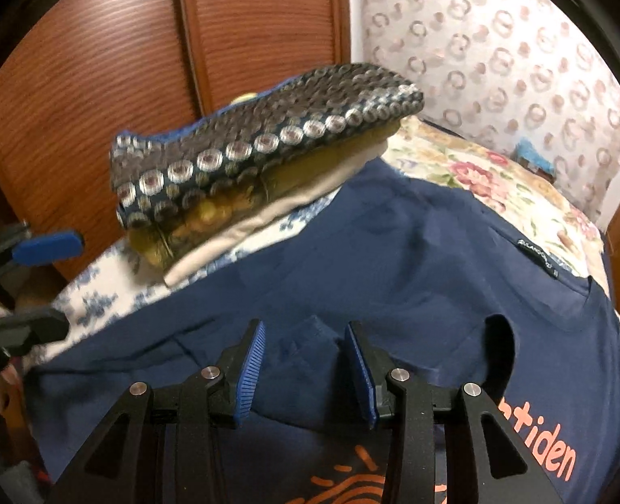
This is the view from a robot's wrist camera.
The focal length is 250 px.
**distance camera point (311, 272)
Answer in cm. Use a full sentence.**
The camera sees point (311, 272) at a depth of 16.3 centimeters.

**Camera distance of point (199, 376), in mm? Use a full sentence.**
From where the picture was taken, point (199, 376) is about 69 millimeters away.

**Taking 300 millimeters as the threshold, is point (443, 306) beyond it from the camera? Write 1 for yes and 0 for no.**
0

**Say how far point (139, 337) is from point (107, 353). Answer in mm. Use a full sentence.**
A straight line from point (139, 337) to point (107, 353) would be 36 millimeters long.

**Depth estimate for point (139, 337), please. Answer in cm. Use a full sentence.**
The range from the camera to point (139, 337) is 12.8 centimeters.

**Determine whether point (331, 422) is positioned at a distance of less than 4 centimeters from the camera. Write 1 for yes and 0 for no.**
0

